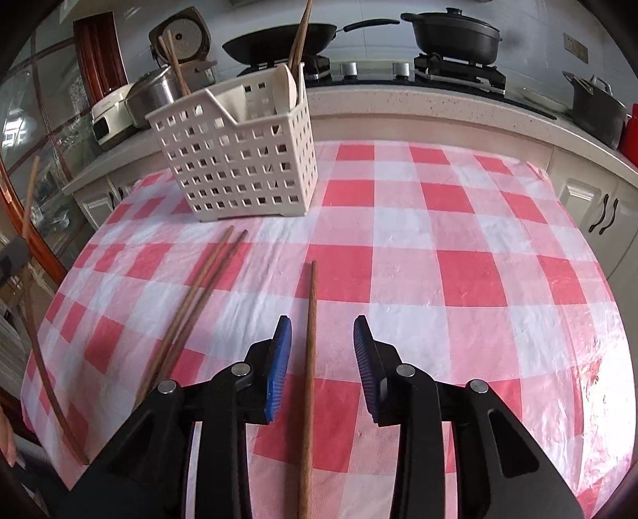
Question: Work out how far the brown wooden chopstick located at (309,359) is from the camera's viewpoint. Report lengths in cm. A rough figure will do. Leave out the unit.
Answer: 15

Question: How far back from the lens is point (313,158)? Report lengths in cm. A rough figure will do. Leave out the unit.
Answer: 26

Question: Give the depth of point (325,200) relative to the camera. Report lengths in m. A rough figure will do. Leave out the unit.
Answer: 0.27

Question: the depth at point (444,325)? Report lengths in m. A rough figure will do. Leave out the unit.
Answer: 0.15

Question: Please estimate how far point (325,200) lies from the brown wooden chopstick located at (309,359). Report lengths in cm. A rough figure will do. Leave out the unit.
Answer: 18

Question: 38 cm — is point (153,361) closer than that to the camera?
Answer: yes

